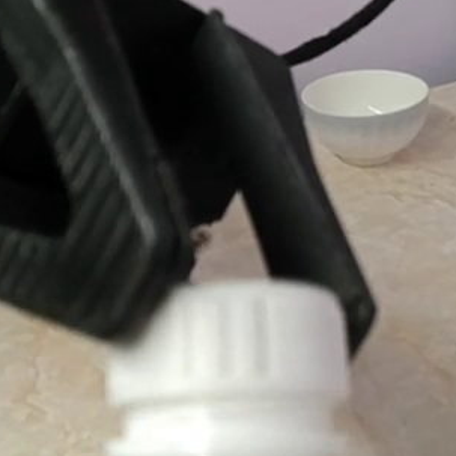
Input: where is the white cap at (223,342) relative to the white bottle at (231,387) in camera left/right, up/down, forward/back terms?
Output: Left: 0.001 metres, up: 0.004 metres, forward: 0.002 metres
Input: Can you tell me if the white cap at (223,342) is too wide for a gripper that opens to 0.026 metres? Return a boolean.
Output: False
